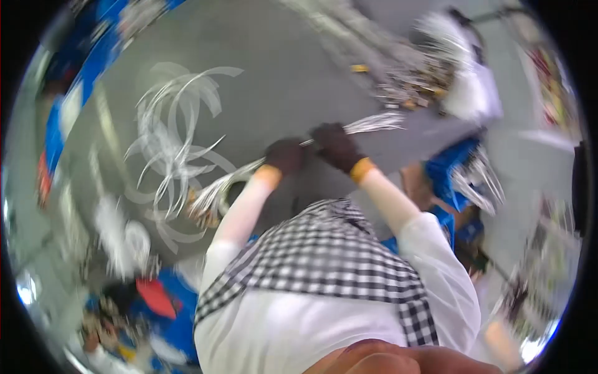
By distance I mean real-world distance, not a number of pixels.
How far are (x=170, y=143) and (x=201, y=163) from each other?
13.0 centimetres

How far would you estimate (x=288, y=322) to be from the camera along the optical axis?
171 millimetres

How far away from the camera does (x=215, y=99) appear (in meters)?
0.500

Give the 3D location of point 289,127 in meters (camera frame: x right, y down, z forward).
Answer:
(-0.021, -0.184, 0.558)

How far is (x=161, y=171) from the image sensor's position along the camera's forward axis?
0.538 m

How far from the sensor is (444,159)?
105.5cm

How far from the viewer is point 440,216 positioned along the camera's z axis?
121.5 cm

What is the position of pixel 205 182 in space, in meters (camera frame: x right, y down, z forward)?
(-0.384, -0.026, 0.747)

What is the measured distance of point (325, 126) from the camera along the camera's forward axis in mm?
526

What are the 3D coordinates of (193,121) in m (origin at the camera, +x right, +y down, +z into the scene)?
(-0.321, -0.209, 0.508)

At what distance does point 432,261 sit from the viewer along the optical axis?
21.9 centimetres

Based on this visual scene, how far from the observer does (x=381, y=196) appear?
38.9 centimetres

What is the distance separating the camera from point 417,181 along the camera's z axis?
138.3cm
